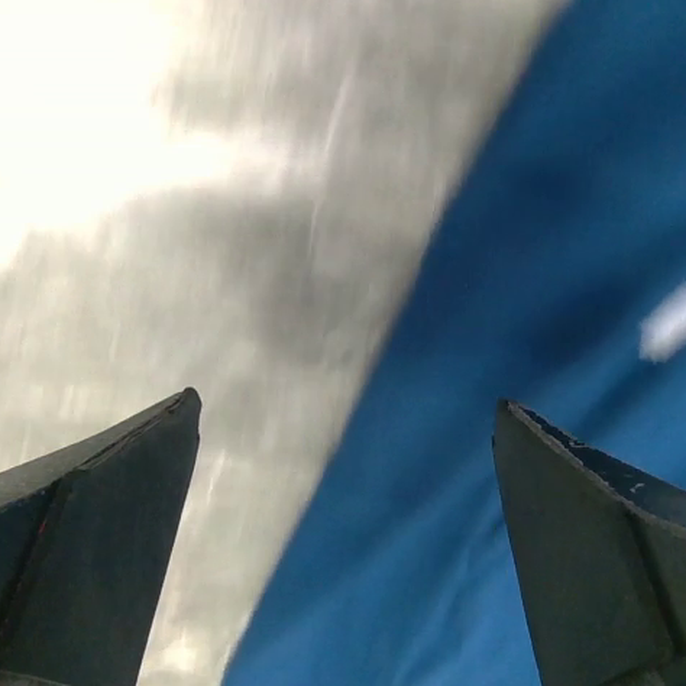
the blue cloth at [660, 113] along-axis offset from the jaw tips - 0.061 m
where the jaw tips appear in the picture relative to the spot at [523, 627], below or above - above
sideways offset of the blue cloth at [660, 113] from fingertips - 0.083 m right
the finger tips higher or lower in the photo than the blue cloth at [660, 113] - lower
